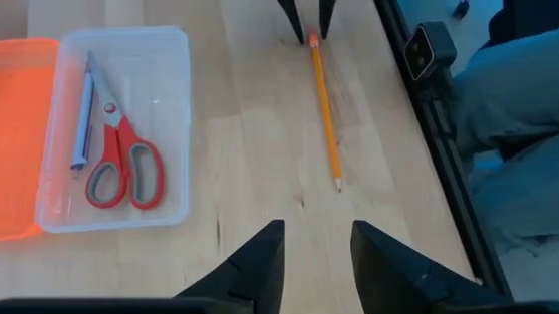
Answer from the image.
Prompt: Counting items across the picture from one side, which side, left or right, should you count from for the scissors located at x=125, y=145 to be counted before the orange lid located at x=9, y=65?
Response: right

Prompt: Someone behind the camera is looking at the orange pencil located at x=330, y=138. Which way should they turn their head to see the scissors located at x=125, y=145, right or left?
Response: left

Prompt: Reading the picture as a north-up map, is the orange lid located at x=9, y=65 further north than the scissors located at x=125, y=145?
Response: yes

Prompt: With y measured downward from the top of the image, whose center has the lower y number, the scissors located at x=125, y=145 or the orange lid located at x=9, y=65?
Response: the orange lid

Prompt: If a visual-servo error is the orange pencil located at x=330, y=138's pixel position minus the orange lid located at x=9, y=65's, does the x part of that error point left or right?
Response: right

